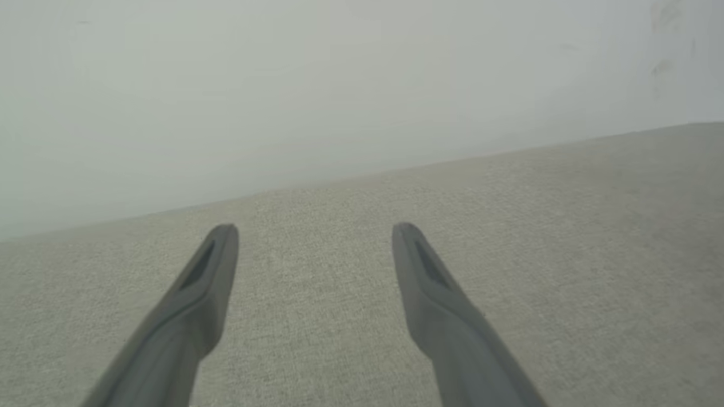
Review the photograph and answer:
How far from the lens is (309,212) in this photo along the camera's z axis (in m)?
0.333

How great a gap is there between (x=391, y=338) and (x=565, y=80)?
58.9 centimetres

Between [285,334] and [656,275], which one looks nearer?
[285,334]

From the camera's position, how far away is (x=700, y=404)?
176 millimetres

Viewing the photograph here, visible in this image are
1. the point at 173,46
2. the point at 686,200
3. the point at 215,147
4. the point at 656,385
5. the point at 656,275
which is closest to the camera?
the point at 656,385

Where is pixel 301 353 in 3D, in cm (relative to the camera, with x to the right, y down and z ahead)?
(-3.2, 7.9, 20.2)

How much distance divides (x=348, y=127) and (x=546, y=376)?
1.450ft

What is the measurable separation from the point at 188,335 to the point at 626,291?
9.80 inches

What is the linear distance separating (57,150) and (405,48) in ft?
1.593

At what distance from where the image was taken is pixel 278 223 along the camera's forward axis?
318 millimetres

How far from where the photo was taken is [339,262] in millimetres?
268

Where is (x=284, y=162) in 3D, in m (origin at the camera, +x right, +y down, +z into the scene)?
(-0.114, -0.061, 0.569)

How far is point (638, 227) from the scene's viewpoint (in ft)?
0.955

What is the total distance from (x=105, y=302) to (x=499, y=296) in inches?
9.79

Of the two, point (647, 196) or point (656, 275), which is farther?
point (647, 196)

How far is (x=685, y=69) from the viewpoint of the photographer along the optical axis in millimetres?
694

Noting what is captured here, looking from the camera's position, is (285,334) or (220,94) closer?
(285,334)

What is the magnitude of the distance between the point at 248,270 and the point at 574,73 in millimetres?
608

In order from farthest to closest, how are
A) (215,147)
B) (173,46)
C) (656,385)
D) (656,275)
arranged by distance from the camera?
(215,147) → (173,46) → (656,275) → (656,385)

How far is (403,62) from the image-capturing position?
1.801 feet

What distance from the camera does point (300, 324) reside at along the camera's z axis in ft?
0.721

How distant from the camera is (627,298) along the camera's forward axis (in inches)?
9.08

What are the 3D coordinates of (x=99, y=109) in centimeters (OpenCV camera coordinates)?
(-33.4, -12.0, 46.7)
